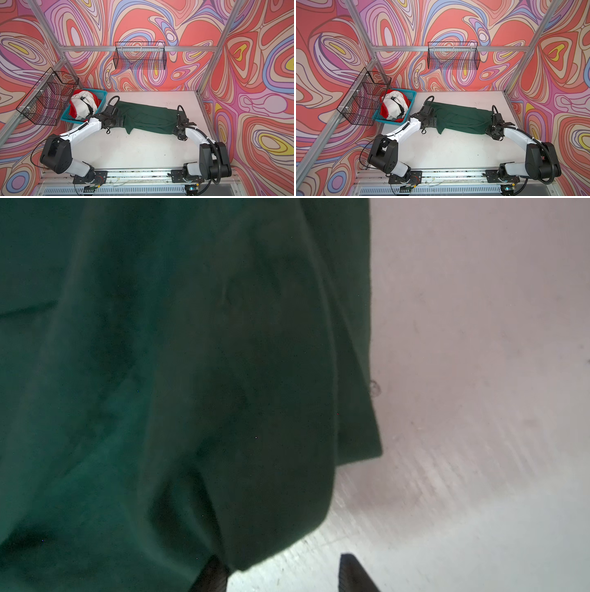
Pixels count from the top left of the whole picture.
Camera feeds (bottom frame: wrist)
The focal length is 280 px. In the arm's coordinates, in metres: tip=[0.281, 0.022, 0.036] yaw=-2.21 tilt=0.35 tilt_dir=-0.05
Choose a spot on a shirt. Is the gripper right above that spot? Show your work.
Shirt: pixel (71, 380)
Spot straight below the gripper: (282, 547)
Gap right in the picture ≈ -0.075 m
Gap up in the picture ≈ 0.059 m
Picture right, in the arm's axes = (cos(yaw), sin(yaw)) = (cos(-2.21), sin(-2.21)) = (-0.597, -0.803)
Picture up, in the arm's axes = (-sin(yaw), cos(yaw)) = (0.803, -0.597)
Move = gap right × picture right + gap up × picture up = -0.075 × (-0.597, -0.803) + 0.059 × (0.803, -0.597) = (0.092, 0.025) m
Target = tip + move = (0.281, 0.022) + (0.092, 0.025) = (0.373, 0.047) m
Length of the move = √(0.092² + 0.025²) = 0.095 m
Lined up (within 0.02 m)? 0.095 ≥ 0.02, so no
